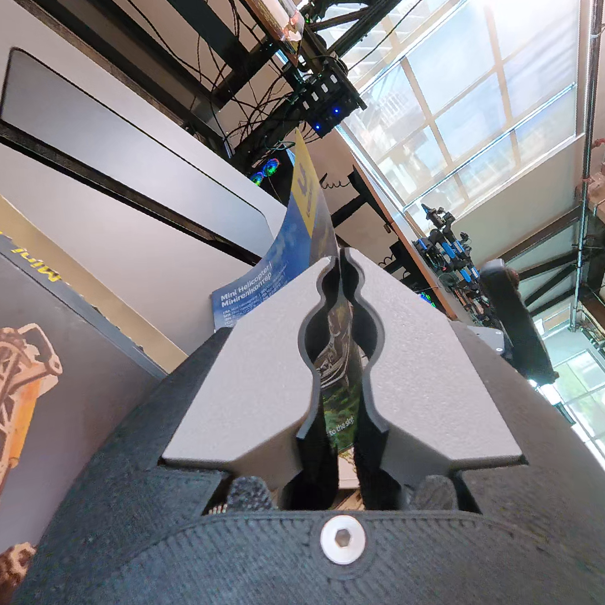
Input: Estimate the distance between the camera and pixel (100,183). Spell it out.
Output: Two hundred sixty-five millimetres
Input: Say whether pixel (315,294) sits closer to the lens than pixel (105,198) does. Yes or no?
Output: Yes
Input: How far into the scene is pixel (547,60), counting from the camera? Spell it out.
Output: Two thousand nine hundred twelve millimetres
Input: Is pixel (64,329) more than 300 millimetres from where the picture was taken? Yes or no?
Output: No
Input: 100 millimetres: is pixel (481,423) farther than that from the camera? Yes or no?
Output: No
Input: Find the distance between pixel (547,60) and pixel (64,329). Spell it out.
Output: Four thousand one hundred fifty-eight millimetres
